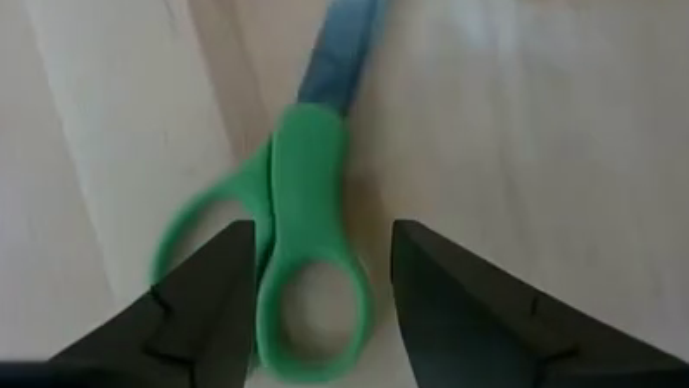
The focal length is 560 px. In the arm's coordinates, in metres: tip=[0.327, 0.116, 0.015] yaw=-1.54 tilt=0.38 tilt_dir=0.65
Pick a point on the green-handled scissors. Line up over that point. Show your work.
Green-handled scissors: at (305, 200)
Going straight down, the gripper lands at: (340, 221)
Error right in the picture ≈ -0.008 m
Error up in the picture ≈ 0.004 m
Picture right, in the arm's axes = (cos(yaw), sin(yaw)) = (cos(-1.54), sin(-1.54)) = (0.031, -1.000)
Picture up, in the arm's axes = (-sin(yaw), cos(yaw)) = (1.000, 0.031)
Move = error right × picture right + error up × picture up = -0.008 × (0.031, -1.000) + 0.004 × (1.000, 0.031) = (0.004, 0.008) m
Target = tip + move = (0.327, 0.116) + (0.004, 0.008) = (0.331, 0.124) m
Length of the move = √(0.004² + 0.008²) = 0.009 m
Lined up before moving (within 0.02 m)? 0.009 < 0.02, so yes
